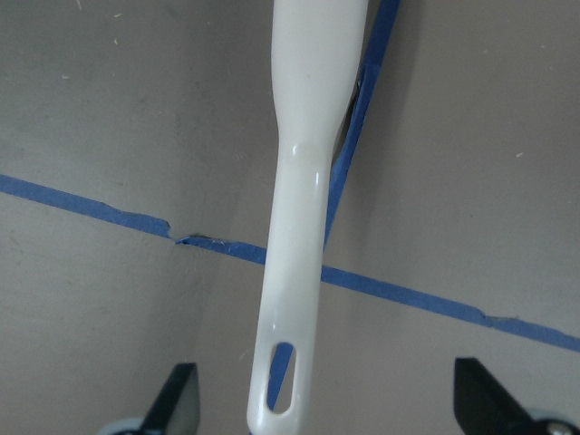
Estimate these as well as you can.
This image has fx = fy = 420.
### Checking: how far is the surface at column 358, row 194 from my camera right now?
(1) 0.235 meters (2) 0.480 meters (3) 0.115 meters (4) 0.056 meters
1

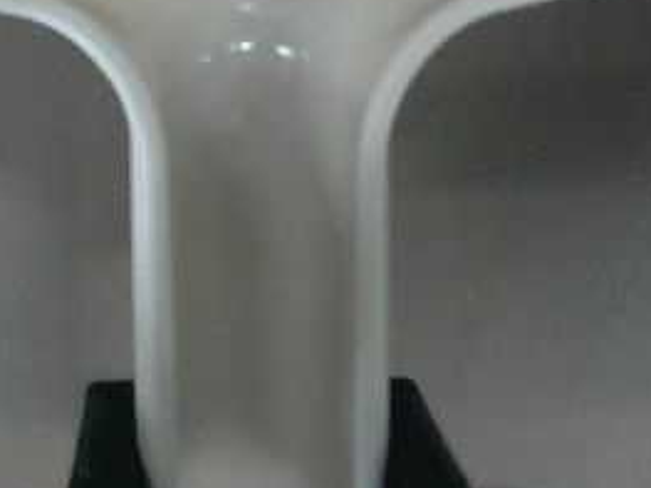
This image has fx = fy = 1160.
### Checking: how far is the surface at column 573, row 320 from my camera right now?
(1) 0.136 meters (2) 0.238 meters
2

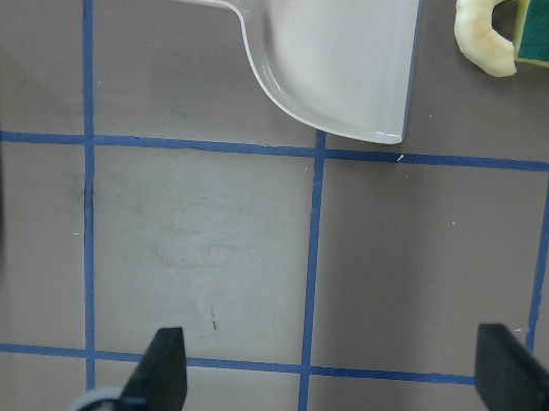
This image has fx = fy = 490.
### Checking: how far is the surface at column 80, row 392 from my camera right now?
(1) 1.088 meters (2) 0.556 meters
2

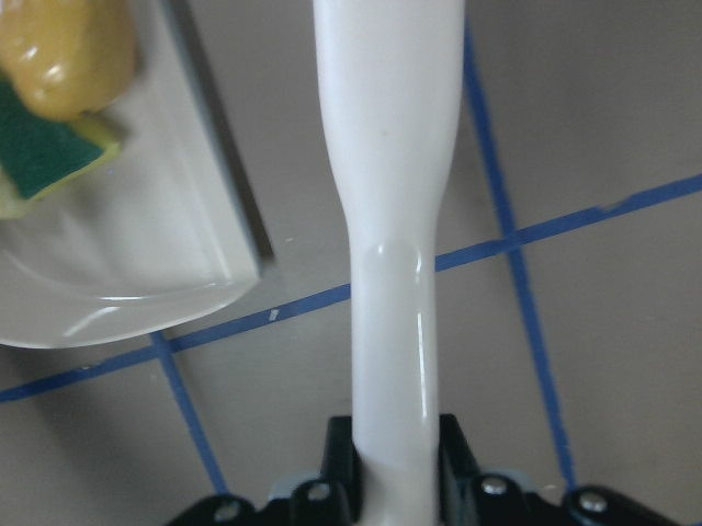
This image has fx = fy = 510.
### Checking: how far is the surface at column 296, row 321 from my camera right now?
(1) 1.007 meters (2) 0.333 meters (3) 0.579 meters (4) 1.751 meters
2

